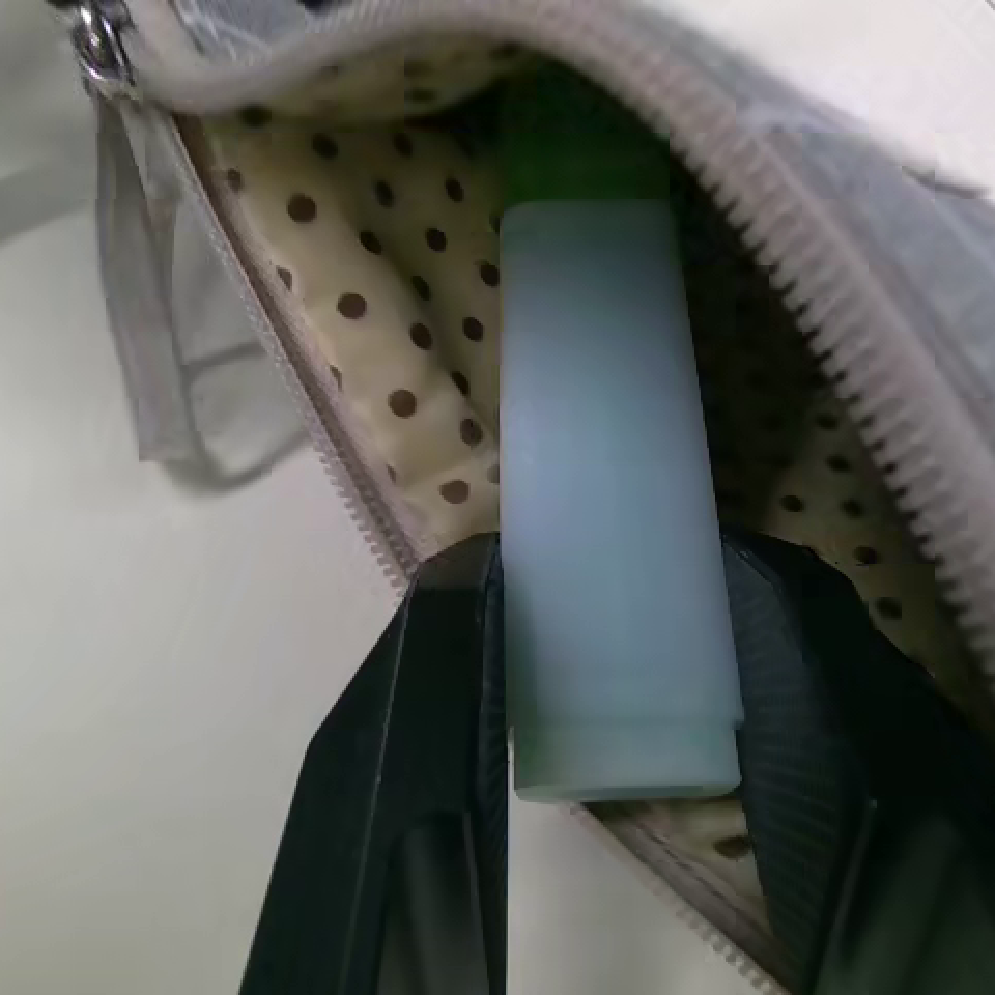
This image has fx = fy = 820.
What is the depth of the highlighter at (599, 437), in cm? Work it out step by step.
Real span ≈ 2.2 cm
Edges: (499, 442), (704, 433)
Span in pixels = √((704 - 499)² + (442 - 433)²) = 205 px
Depth = focal length × real span / span in pixels = 820 × 2.2 / 205 = 8.8 cm
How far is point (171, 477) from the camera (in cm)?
13.9
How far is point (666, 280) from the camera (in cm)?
9.3
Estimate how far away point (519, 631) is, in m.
0.081
